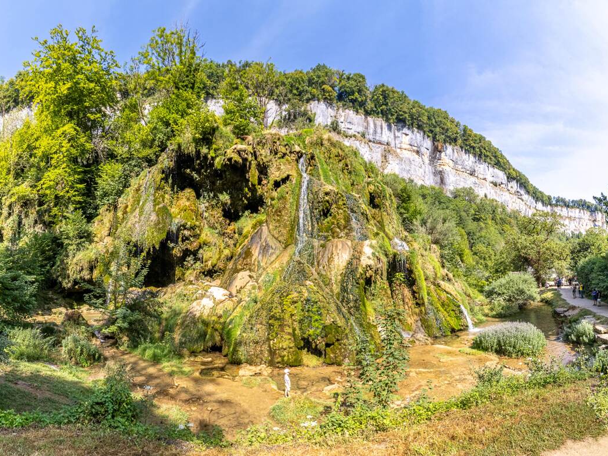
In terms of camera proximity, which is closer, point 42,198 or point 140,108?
point 42,198

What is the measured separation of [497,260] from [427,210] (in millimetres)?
11974

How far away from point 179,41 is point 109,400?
90.1 ft

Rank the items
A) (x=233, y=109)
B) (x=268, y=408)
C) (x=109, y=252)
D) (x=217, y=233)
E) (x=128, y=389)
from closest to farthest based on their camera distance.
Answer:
(x=128, y=389) < (x=268, y=408) < (x=109, y=252) < (x=217, y=233) < (x=233, y=109)

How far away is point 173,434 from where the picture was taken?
6539mm

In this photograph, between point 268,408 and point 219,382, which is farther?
point 219,382

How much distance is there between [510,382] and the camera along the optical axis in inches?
334

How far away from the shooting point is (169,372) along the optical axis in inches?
459

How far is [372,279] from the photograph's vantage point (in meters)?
16.8

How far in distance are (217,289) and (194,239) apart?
5435 mm

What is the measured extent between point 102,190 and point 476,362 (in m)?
24.0

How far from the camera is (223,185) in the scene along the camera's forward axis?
71.7 ft

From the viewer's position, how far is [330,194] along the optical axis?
751 inches

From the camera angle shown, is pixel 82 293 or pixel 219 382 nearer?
pixel 219 382

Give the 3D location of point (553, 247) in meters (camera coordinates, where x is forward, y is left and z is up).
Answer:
(37.05, -27.03, -2.12)

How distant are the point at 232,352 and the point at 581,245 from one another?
6269cm

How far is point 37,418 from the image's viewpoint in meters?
5.63

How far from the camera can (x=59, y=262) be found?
18712mm

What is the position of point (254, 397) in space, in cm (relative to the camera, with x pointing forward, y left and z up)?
(991, 150, -506)

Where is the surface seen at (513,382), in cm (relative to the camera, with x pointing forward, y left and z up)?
(856, -524, -387)

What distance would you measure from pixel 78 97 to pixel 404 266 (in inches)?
1020

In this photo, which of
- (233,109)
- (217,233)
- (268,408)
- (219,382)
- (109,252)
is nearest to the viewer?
(268,408)

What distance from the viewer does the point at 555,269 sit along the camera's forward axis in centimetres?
4283
